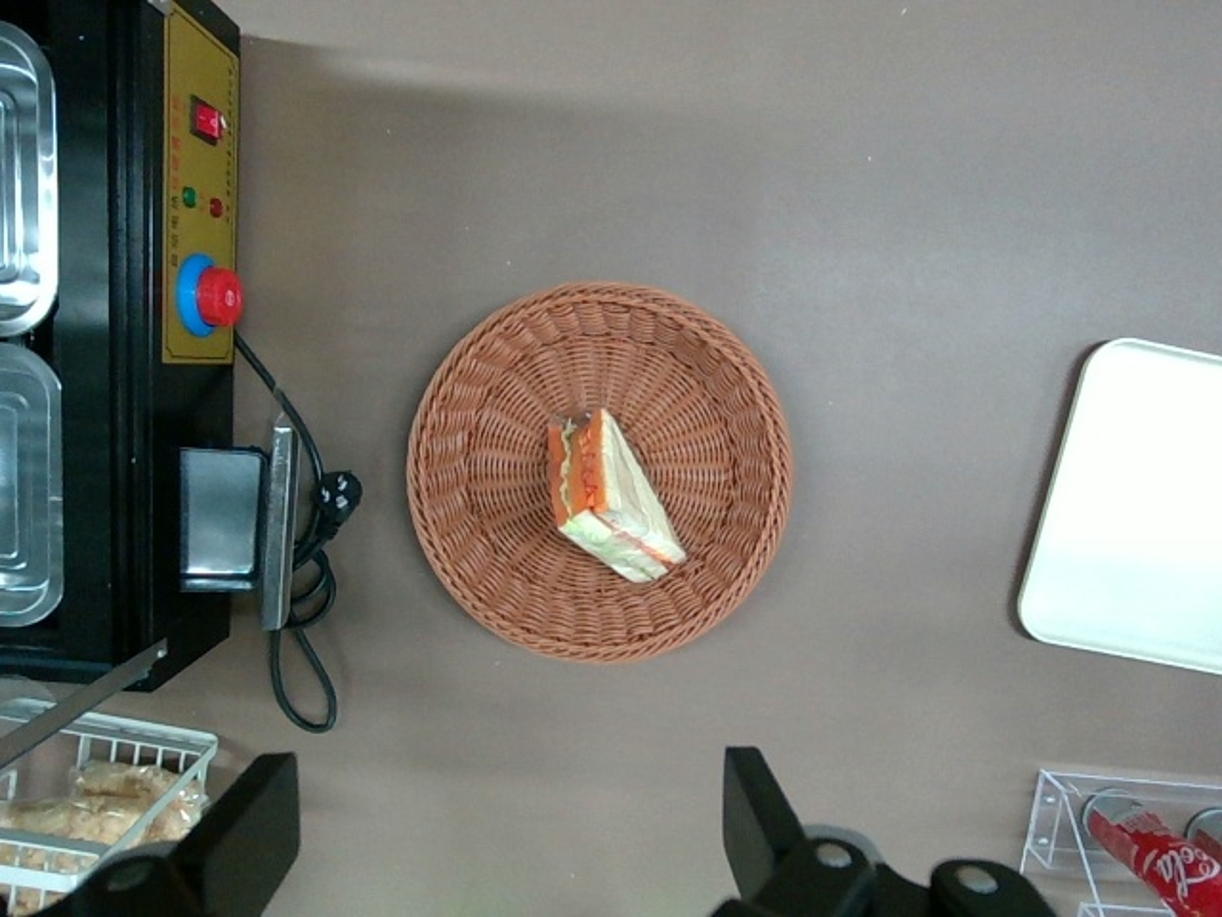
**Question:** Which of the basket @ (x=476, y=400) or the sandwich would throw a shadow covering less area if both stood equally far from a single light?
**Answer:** the sandwich

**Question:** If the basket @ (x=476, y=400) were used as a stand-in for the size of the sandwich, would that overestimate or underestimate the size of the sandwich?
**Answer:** overestimate

